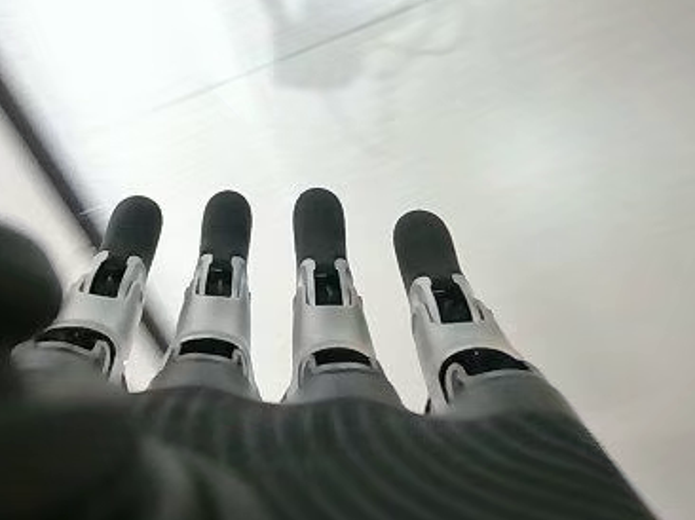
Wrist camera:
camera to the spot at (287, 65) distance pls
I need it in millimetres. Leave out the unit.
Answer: 610
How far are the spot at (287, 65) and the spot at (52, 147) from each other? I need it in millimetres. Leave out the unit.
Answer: 311
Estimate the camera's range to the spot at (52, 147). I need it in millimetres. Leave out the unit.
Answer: 639
